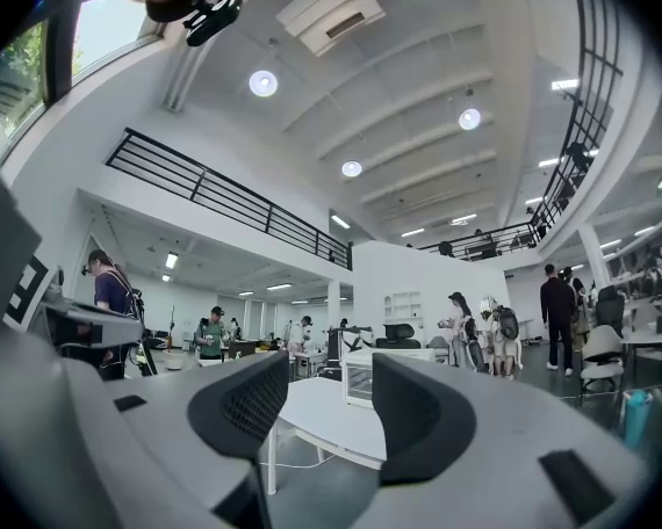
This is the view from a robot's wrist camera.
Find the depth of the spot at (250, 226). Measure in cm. Looks like 309.6 centimeters.
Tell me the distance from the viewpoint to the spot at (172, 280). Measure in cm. Roughly 527.1 centimeters.
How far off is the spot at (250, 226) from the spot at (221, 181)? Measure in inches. Straight line: 46.3 inches.
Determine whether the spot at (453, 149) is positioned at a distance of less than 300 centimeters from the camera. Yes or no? No
